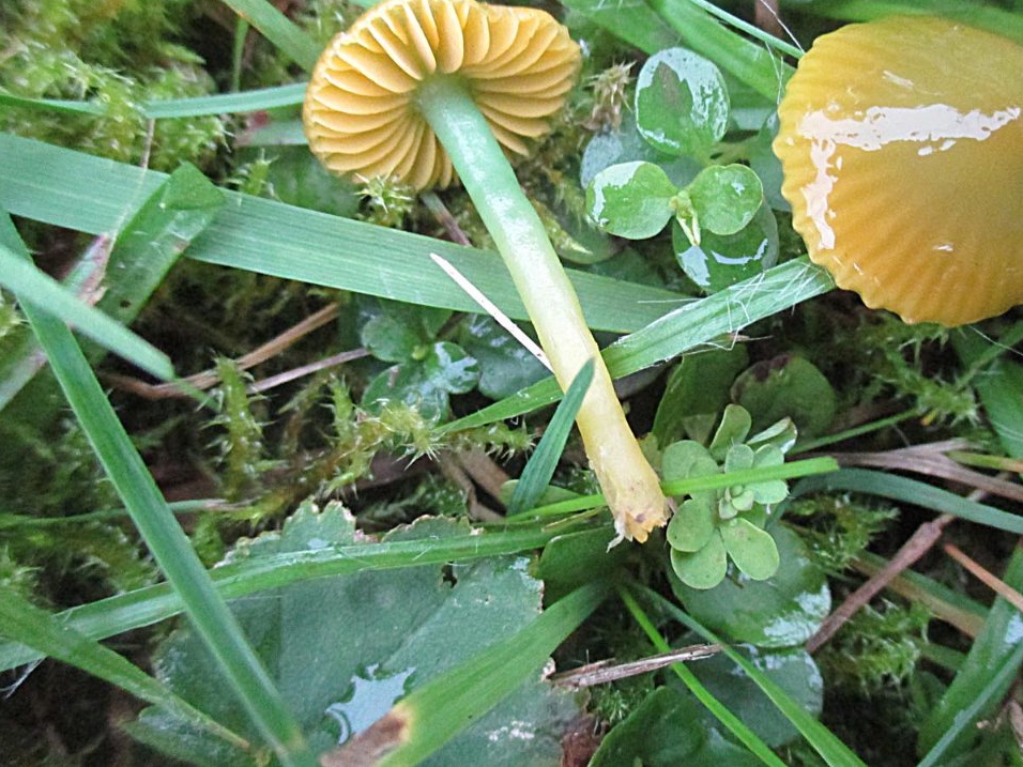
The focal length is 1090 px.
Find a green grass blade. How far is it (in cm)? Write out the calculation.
Location: (677, 335)
Endpoints: (439, 431), (824, 273)
Size in pixels = sqrt((824 - 439)**2 + (431 - 273)**2) = 416 px
Physical size ~ 3.2 cm
Distance = focal length * physical size / size in pixels = 1090 * 3.2 / 416 = 8.4 cm
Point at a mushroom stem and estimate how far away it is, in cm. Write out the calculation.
Location: (544, 303)
Endpoints: (440, 75), (652, 525)
Size in pixels = sqrt((652 - 440)**2 + (525 - 75)**2) = 497 px
Physical size ~ 3.8 cm
Distance = focal length * physical size / size in pixels = 1090 * 3.8 / 497 = 8.3 cm
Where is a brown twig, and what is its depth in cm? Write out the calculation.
Location: (630, 666)
Endpoints: (553, 683), (720, 647)
Size in pixels = sqrt((720 - 553)**2 + (683 - 647)**2) = 171 px
Physical size ~ 1.2 cm
Distance = focal length * physical size / size in pixels = 1090 * 1.2 / 171 = 7.6 cm
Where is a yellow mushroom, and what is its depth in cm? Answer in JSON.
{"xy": [460, 126], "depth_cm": 8.8}
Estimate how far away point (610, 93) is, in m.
0.092
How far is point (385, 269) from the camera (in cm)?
8.5
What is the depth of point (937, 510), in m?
0.092
